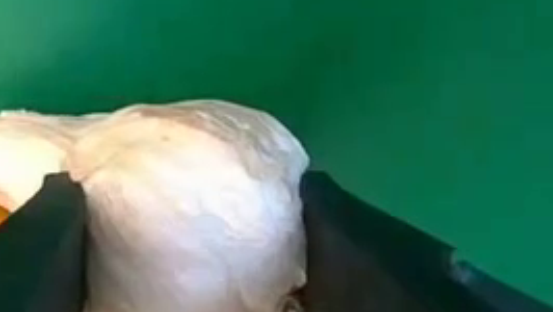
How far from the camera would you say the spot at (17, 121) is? 11 centimetres
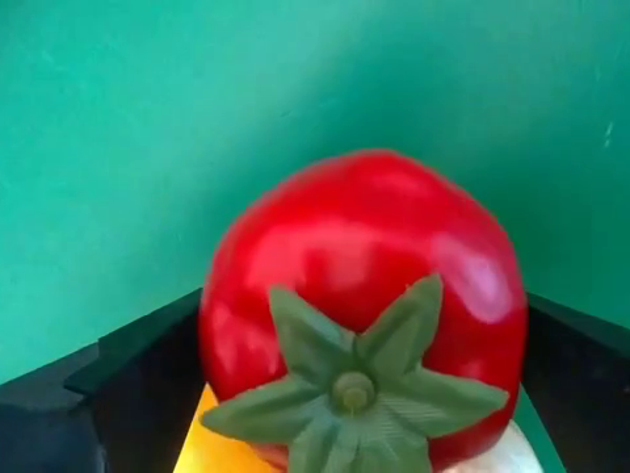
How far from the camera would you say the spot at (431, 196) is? 7 centimetres
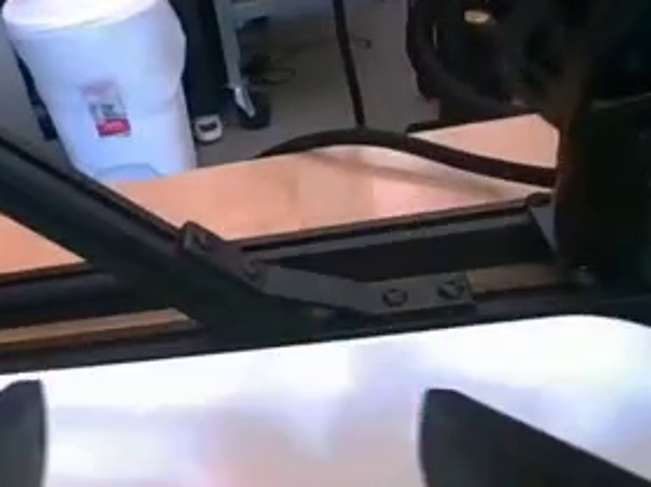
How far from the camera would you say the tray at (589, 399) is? 17 centimetres
